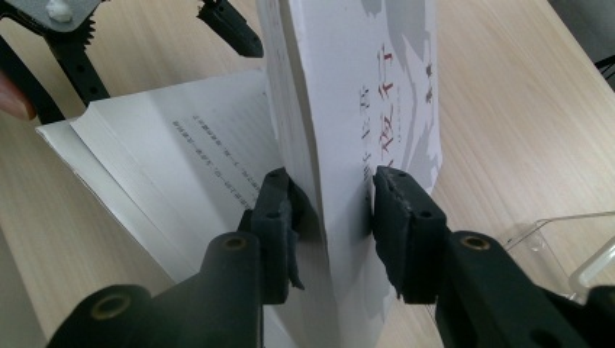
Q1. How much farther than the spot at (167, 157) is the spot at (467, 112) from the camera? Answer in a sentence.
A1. The difference in camera distance, the spot at (467, 112) minus the spot at (167, 157), is 16.0 centimetres.

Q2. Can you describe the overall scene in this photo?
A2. A pair of dark gripper jaws holds a pale book with red and dark lettering over a light wood-grain surface. Another pale, book-like item with printed text lies behind it to the left. Part of a clear plastic object shows at the right, and other dark mechanical parts show at the top left.

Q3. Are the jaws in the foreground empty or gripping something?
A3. Gripping something

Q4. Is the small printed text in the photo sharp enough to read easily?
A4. No, the small text is too soft and blurry to read easily.

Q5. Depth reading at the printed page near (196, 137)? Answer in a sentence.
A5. Seen from the camera, the printed page near (196, 137) lies at a depth of 17.3 centimetres.

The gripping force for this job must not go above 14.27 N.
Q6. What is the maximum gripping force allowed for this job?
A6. The maximum gripping force allowed is 14.27 N.

